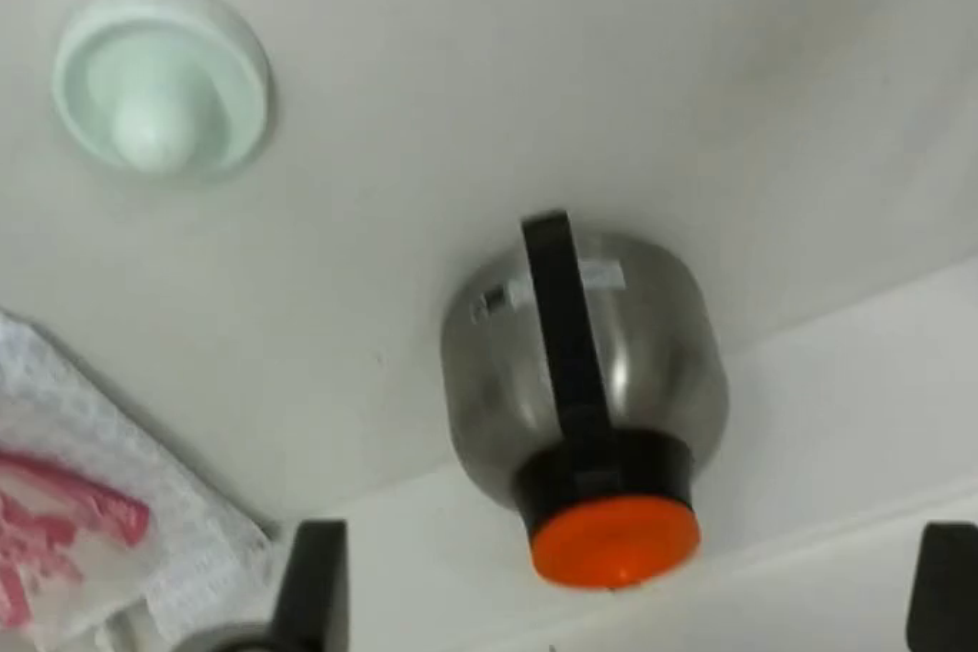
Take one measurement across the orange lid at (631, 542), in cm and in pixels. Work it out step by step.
True size ≈ 8.9 cm
Opposite edges: (532, 542), (698, 542)
Apparent size = 698 - 532 = 166 px
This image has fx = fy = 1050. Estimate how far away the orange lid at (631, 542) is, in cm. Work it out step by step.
Distance from the camera = focal length × true size / apparent size = 1050 × 8.9 / 166 = 56.3 cm
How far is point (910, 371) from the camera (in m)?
0.642
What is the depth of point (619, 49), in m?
0.521
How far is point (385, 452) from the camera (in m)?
0.795
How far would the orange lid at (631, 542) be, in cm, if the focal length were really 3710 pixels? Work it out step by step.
Distance from the camera = focal length × true size / apparent size = 3710 × 8.9 / 166 = 198.9 cm
